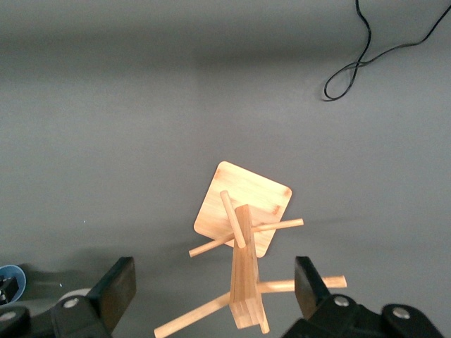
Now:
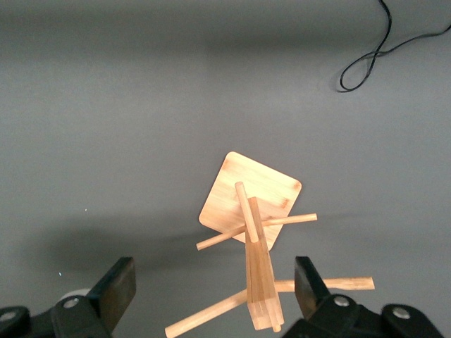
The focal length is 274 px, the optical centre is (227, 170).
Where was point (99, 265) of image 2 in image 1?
[98, 275]
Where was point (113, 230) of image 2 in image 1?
[111, 240]
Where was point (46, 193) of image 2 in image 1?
[46, 207]
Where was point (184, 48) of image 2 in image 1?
[175, 65]
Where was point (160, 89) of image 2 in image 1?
[153, 103]
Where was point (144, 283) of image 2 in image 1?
[142, 292]
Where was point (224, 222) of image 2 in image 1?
[217, 229]
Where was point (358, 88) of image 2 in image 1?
[342, 97]
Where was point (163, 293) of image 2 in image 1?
[161, 301]
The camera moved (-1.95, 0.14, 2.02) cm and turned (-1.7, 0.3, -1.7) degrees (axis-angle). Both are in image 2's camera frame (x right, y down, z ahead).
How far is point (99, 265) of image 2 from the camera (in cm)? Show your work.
In image 1: (98, 275)
Lens distortion: small
With the camera's turn undone = (98, 275) rotated by (1.7, -0.3, 1.7) degrees = (95, 262)
Disparity in x = 95 − 99 = -4 px, too small to triangulate
Depth by eye ≈ 58.9 cm
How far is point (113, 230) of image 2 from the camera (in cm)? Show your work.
In image 1: (111, 240)
Lens distortion: small
With the camera's turn undone = (111, 240) rotated by (1.7, -0.3, 1.7) degrees = (108, 228)
Disparity in x = 108 − 113 = -5 px, too small to triangulate
Depth by eye ≈ 57.8 cm
